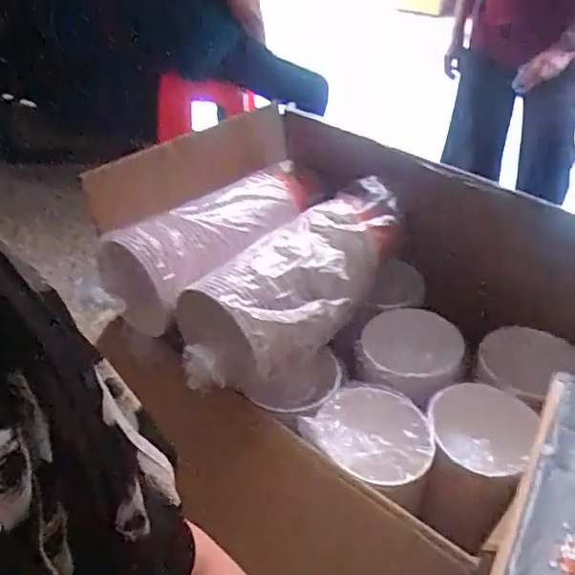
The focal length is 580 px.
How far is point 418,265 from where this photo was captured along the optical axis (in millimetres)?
1091

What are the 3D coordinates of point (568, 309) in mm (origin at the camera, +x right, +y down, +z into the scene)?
(514, 41, 1059)

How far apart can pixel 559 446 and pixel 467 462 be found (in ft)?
0.884

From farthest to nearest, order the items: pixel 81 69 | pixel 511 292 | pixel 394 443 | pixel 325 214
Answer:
1. pixel 511 292
2. pixel 325 214
3. pixel 394 443
4. pixel 81 69

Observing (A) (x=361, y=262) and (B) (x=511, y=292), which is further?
(B) (x=511, y=292)

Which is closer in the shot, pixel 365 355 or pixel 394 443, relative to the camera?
pixel 394 443

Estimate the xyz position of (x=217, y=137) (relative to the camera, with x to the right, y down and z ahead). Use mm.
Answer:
(-159, -340, 1309)

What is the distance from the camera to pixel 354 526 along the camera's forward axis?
726 millimetres

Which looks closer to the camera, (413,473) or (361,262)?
(413,473)

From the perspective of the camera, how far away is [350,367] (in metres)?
0.924

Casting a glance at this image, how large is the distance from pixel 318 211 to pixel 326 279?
0.119m

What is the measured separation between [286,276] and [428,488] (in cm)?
33.5

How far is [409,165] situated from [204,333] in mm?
440

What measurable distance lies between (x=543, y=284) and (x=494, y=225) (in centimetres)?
16.9

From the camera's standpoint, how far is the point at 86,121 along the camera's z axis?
768mm

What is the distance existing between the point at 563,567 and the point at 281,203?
64.0 cm

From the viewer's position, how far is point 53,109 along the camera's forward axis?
770mm

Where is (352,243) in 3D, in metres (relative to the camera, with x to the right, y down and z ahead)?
(0.099, -0.067, 0.875)

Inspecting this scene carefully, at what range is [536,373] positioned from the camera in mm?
969

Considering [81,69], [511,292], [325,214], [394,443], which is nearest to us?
[81,69]

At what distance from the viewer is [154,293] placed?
0.856 m

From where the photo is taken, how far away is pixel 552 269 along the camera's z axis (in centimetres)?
98.8

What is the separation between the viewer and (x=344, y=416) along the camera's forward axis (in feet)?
2.721
